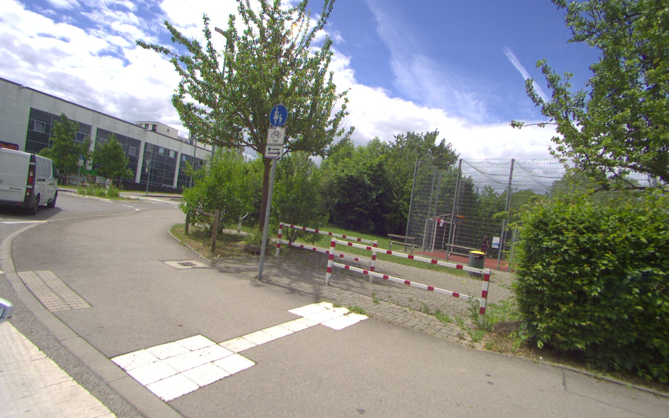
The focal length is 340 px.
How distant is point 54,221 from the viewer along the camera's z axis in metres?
10.4

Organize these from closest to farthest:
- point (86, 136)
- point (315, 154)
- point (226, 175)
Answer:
1. point (315, 154)
2. point (226, 175)
3. point (86, 136)

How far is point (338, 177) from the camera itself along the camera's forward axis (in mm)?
28769

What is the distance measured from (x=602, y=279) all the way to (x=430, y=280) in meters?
5.50

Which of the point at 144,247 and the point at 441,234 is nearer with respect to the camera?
the point at 144,247

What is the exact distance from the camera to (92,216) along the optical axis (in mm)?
13385

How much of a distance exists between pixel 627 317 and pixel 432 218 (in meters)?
22.2

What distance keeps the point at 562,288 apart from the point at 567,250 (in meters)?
0.46

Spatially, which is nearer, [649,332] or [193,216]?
[649,332]

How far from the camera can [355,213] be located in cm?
2967

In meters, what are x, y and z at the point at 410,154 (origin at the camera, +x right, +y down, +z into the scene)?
(6.68, -5.44, 30.57)

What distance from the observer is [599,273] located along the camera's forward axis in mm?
3921

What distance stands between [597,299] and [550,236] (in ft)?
2.77

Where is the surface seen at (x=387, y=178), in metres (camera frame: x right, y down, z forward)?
(4.40, -3.23, 29.05)

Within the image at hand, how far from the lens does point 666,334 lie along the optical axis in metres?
3.70

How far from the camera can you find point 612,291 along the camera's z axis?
388 centimetres

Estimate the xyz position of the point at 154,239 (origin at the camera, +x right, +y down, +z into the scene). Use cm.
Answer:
(-476, 53, 900)

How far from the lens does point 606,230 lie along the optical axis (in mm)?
4015

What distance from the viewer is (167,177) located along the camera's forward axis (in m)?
60.1

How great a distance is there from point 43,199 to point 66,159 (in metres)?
32.1

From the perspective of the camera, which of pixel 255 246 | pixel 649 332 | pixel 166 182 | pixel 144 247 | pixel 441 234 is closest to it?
pixel 649 332

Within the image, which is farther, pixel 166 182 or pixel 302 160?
pixel 166 182

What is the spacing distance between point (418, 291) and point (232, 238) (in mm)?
6186
